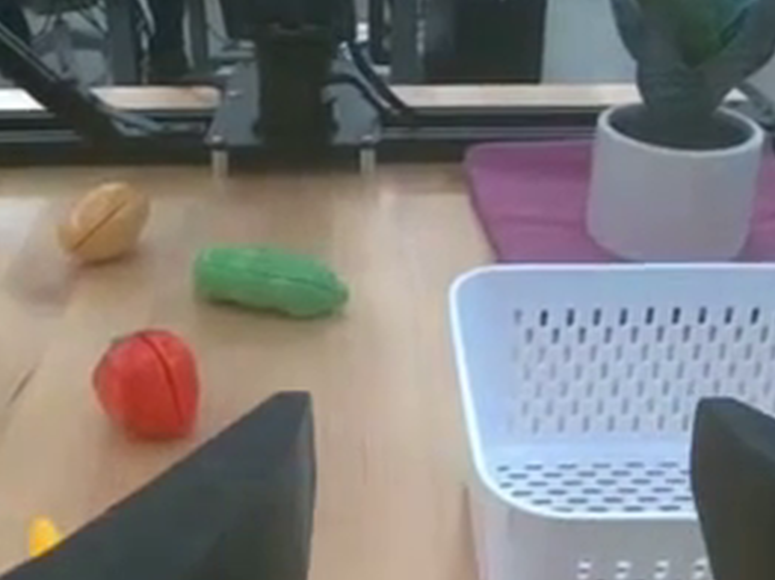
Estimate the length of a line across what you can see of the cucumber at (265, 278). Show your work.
True size ≈ 8.6 cm
Edge pixels: (195, 266), (346, 293)
Size in the image = √((346 - 195)² + (293 - 266)²) = 153 px
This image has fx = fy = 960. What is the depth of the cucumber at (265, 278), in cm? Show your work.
Depth = focal length × true size / size in the image = 960 × 8.6 / 153 = 54.0 cm
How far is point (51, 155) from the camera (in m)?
0.711
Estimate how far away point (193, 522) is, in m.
0.074
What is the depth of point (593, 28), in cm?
349.6
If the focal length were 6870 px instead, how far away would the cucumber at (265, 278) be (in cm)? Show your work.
Depth = focal length × true size / size in the image = 6870 × 8.6 / 153 = 386.2 cm
